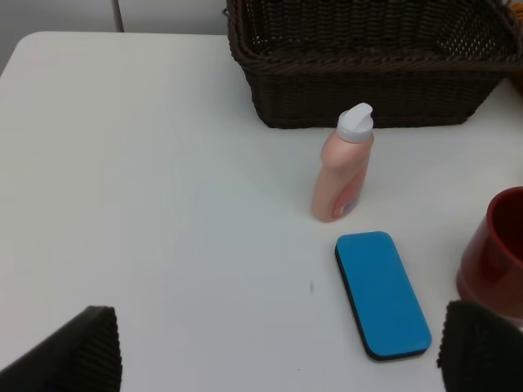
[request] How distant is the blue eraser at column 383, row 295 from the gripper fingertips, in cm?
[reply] 30.5 cm.
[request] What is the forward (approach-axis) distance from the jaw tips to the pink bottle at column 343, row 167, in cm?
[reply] 28.7 cm.
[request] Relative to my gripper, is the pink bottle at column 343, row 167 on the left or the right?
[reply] Right.
